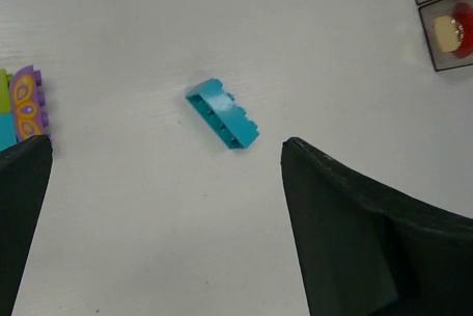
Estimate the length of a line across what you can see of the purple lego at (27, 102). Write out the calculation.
True span ≈ 2.2 cm
Edges: (13, 105), (45, 100)
Span in pixels = sqrt((45 - 13)^2 + (105 - 100)^2) = 32 px
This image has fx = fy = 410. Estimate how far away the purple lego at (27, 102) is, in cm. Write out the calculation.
Distance from the camera = focal length * true span / span in pixels = 410 * 2.2 / 32 = 28.2 cm
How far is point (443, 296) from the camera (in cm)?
5.9
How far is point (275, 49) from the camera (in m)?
0.397
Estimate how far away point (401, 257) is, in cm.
6.8
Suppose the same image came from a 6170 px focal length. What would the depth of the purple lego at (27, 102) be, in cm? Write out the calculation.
Distance from the camera = focal length * true span / span in pixels = 6170 * 2.2 / 32 = 424.2 cm
